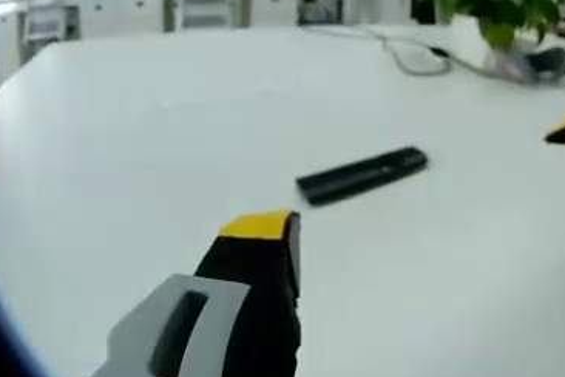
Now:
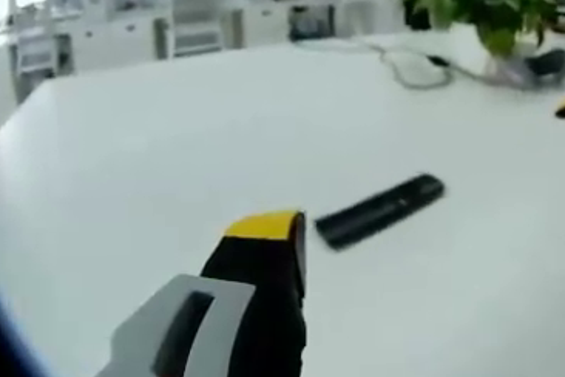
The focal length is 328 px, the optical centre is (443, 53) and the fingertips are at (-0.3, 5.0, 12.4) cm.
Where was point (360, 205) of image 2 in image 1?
[343, 168]
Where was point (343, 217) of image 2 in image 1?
[326, 177]
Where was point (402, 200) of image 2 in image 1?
[385, 167]
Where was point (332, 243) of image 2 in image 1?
[313, 200]
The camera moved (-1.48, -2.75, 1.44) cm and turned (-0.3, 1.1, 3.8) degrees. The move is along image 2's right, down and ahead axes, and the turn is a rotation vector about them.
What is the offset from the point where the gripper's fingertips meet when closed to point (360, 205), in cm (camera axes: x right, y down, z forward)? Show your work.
Match in image 1: (343, 168)
Lens distortion: too large to triangulate
Depth ≈ 29.6 cm
Right of the camera ≈ -8.4 cm
Down from the camera ≈ 15.2 cm
From the fingertips = (right, down, depth) - fingertips = (-8.4, 15.2, 29.6) - (-0.3, 5.0, 12.4) = (-8.1, 10.2, 17.2) cm
Would the fingertips close on that exact spot? no
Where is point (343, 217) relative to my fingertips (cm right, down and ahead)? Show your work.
Match in image 1: (326, 177)
Lens distortion: too large to triangulate
Depth ≈ 27.4 cm
Right of the camera ≈ -9.6 cm
Down from the camera ≈ 15.6 cm
From the fingertips = (right, down, depth) - fingertips = (-9.6, 15.6, 27.4) - (-0.3, 5.0, 12.4) = (-9.3, 10.6, 15.0) cm
Would the fingertips close on that exact spot? no
